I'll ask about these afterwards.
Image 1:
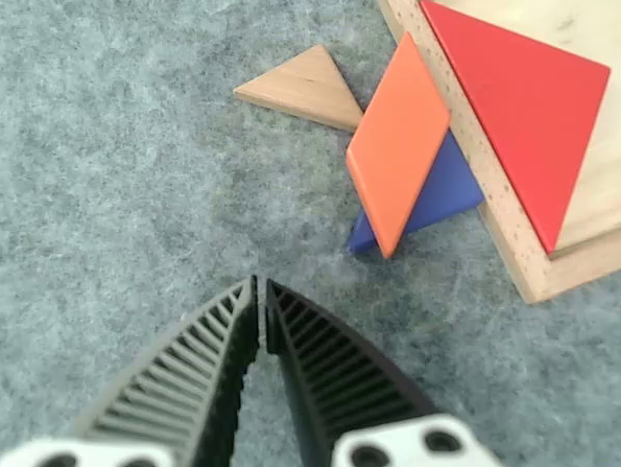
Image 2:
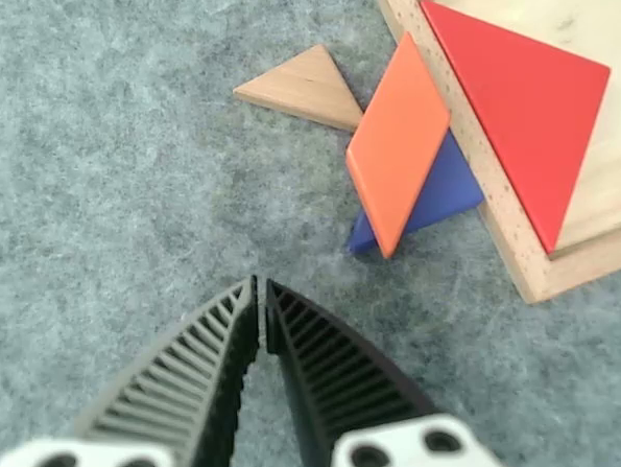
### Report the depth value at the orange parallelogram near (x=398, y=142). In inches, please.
4.9

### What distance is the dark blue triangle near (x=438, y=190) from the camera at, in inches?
5.3

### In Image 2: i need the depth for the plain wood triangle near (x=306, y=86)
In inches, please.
5.6

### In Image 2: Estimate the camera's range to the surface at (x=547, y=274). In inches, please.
5.3

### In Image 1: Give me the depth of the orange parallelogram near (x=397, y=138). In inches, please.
4.9

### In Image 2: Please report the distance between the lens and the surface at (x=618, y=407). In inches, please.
5.5

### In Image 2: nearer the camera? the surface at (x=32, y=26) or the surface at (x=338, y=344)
surface at (x=338, y=344)

